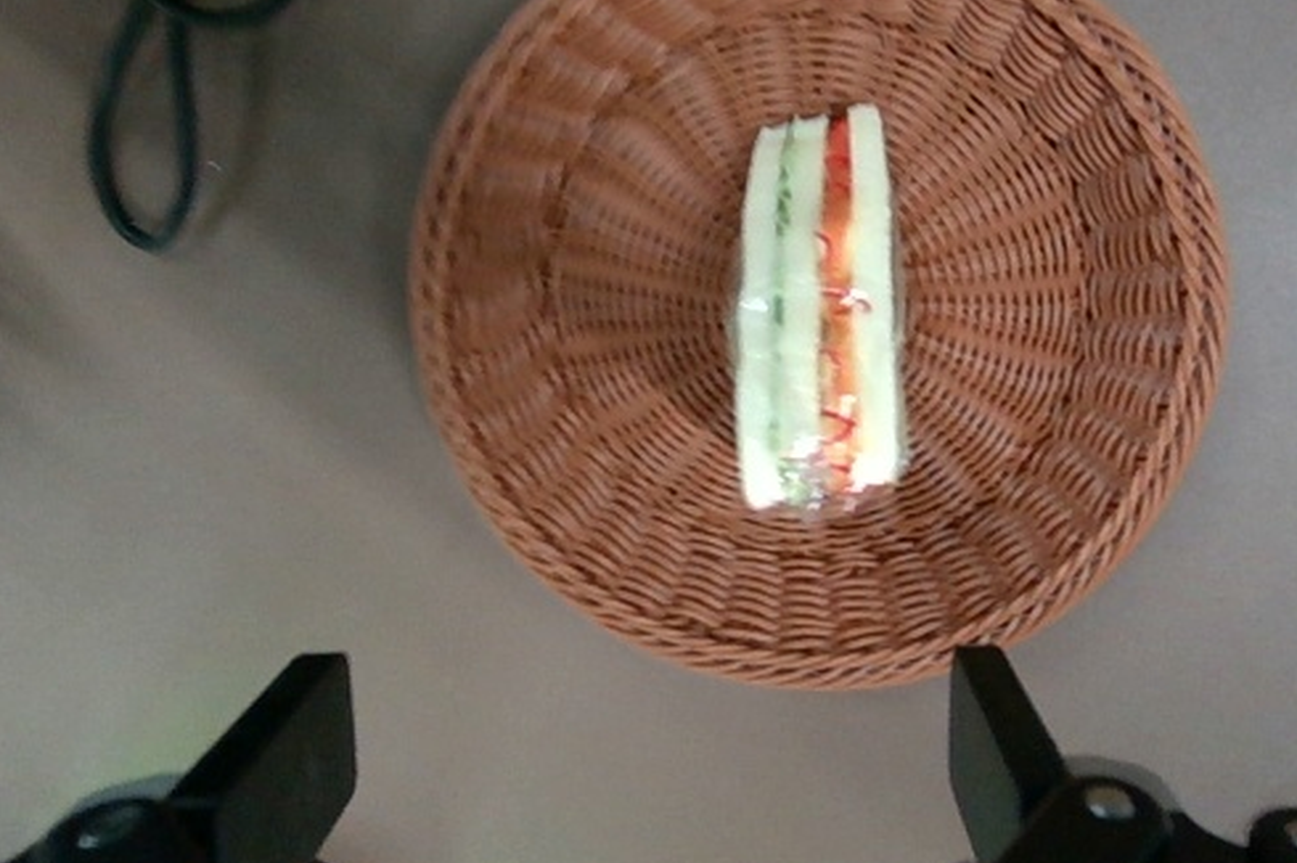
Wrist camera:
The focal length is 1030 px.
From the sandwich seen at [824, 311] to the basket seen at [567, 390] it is 14cm.
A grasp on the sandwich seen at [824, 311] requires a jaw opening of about 5cm.
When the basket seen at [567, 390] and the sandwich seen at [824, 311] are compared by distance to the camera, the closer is the sandwich.
